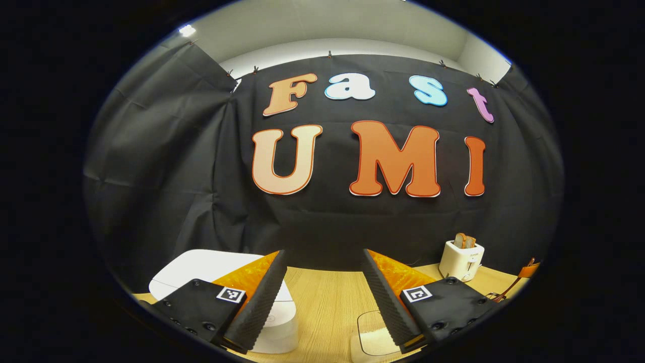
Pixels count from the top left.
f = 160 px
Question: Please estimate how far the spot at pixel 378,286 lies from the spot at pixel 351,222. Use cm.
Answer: It's about 51.0cm.

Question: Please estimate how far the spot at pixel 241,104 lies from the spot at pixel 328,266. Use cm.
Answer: It's about 114.8cm.

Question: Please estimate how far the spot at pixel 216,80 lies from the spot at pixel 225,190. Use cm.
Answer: It's about 90.1cm.

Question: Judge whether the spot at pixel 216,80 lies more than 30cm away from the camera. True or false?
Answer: True

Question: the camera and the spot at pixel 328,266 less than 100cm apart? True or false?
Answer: True

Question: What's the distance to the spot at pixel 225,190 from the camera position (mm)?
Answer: I'd say 737mm.

